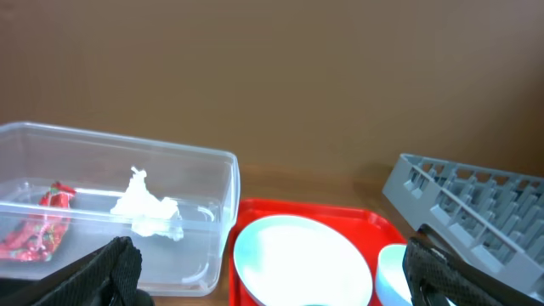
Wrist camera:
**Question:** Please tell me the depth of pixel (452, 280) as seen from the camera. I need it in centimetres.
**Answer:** Close to 7.0 cm.

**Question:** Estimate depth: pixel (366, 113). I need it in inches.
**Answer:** Estimated at 24.9 in.

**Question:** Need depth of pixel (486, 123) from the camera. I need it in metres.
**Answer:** About 0.687 m from the camera.

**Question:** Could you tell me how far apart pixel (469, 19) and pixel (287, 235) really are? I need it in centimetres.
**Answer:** Approximately 58.5 cm.

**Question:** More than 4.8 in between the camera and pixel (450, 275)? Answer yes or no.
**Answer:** No.

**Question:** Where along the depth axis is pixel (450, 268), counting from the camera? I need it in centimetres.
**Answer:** Its depth is about 7.1 cm.

